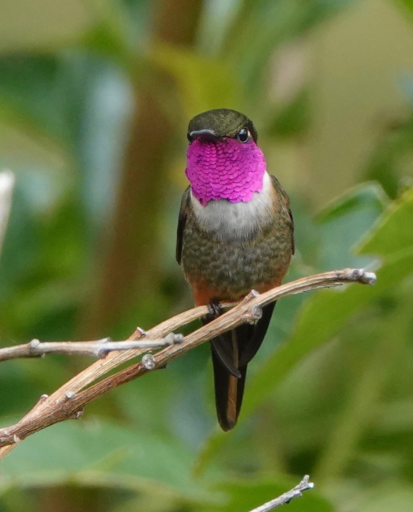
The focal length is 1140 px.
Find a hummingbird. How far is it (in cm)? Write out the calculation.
Position in the image: (232, 239)
Edges: (227, 108), (235, 423)
Size in pixels = √((235 - 227)² + (423 - 108)²) = 315 px
Physical size ≈ 7.2 cm
Distance = focal length × physical size / size in pixels = 1140 × 7.2 / 315 = 26.1 cm
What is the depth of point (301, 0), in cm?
37.9
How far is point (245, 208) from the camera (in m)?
0.26
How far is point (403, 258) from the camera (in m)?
0.25
